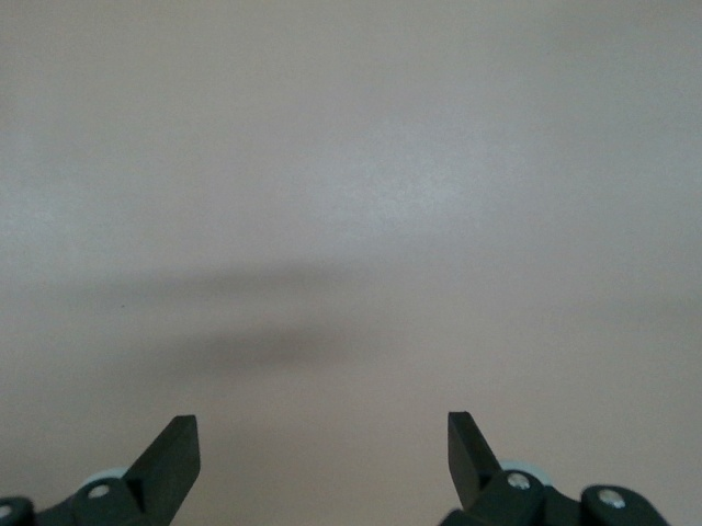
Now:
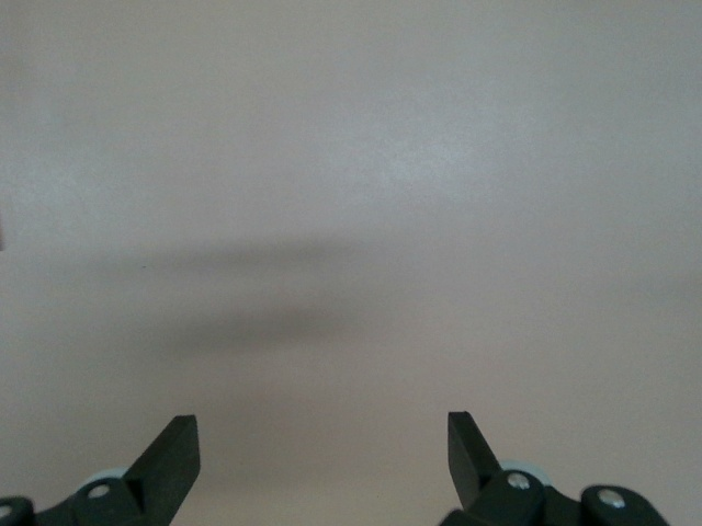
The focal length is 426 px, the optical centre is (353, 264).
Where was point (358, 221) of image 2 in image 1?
[346, 260]
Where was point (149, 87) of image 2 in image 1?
[135, 123]
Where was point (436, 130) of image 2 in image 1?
[425, 169]
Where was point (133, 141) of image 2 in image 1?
[116, 178]
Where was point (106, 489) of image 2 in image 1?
on the gripper
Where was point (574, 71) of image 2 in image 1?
[561, 112]
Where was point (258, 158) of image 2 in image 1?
[244, 195]
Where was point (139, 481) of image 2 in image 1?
on the gripper
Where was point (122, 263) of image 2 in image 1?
[100, 302]
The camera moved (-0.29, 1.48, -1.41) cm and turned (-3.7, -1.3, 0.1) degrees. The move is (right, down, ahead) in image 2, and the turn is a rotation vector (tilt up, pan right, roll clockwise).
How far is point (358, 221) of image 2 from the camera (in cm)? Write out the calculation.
Match in image 1: (346, 260)
Lens distortion: small
Without the rotation = (346, 260) rotated by (3.7, 1.3, -0.1) degrees = (356, 232)
Parallax in y = 232 - 221 = 11 px
Pixels from centre = 232 - 264 = -32 px
Depth = (focal length * move down - pixels from centre * move ahead) / parallax = (426 * 1.48 - (-32) * (-1.41)) / 11 = (630.48 - 45.12) / 11 = 585.36 / 11 = 53.2 cm
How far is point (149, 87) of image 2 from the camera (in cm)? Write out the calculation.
Match in image 1: (135, 123)
Lens distortion: small
Without the rotation = (135, 123) rotated by (3.7, 1.3, -0.1) degrees = (142, 94)
Parallax in x = 142 - 149 = -7 px, too small to triangulate
Estimated depth: about 50.8 cm
